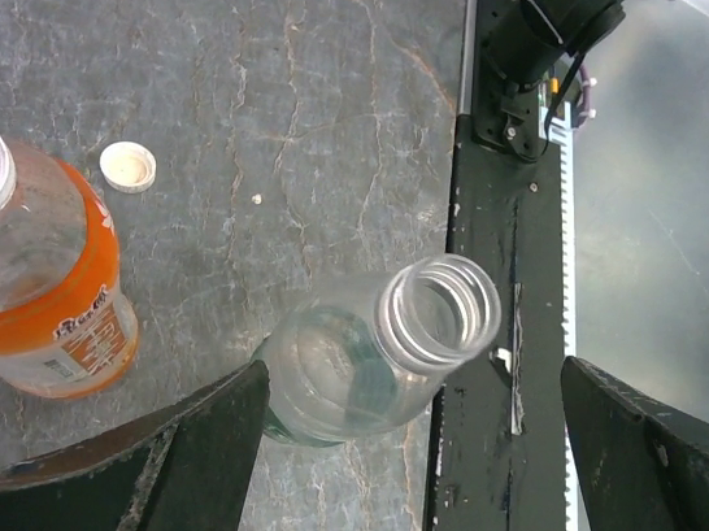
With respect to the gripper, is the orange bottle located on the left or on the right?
left
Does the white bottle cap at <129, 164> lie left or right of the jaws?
Left.
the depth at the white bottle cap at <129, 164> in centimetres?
The white bottle cap at <129, 164> sits about 32.0 centimeters away.
